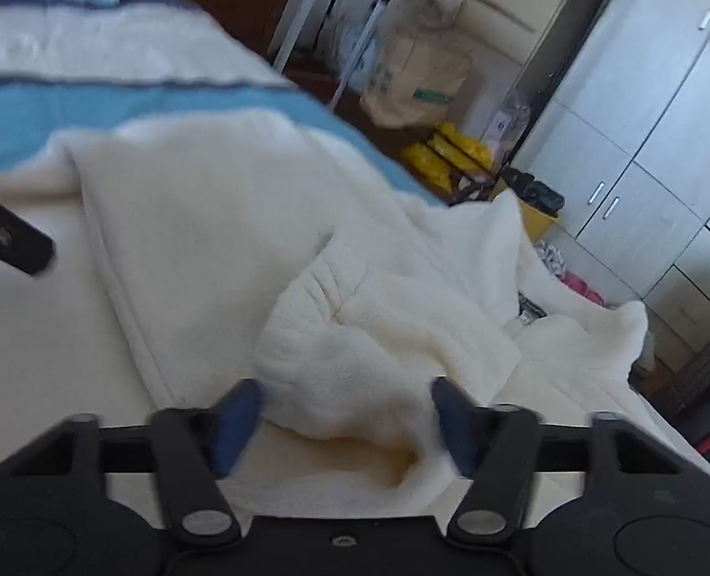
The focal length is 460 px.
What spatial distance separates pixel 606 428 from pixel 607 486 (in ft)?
0.079

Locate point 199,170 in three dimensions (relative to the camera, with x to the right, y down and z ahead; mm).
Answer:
(-83, -64, 237)

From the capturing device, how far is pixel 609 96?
1330 mm

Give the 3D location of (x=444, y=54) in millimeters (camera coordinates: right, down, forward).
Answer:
(296, -759, 1368)

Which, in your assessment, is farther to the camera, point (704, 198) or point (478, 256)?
point (704, 198)

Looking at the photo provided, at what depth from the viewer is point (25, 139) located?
27.8cm

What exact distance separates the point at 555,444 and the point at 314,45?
6.574 ft

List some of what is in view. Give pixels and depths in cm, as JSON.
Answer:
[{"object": "white wardrobe", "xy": [692, 101], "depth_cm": 116.3}]

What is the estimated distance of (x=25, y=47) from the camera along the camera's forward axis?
38.7 centimetres

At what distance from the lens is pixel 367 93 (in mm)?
1472

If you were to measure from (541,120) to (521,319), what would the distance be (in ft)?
4.697

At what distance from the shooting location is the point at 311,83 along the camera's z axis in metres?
1.528

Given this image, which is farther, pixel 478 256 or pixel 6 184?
pixel 478 256

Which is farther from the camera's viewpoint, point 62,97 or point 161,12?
point 161,12

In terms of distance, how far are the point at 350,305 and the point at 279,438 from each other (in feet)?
0.183

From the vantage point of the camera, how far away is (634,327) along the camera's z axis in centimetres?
30.6

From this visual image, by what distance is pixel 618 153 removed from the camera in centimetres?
138.2

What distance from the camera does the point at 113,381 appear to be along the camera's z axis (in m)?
0.163
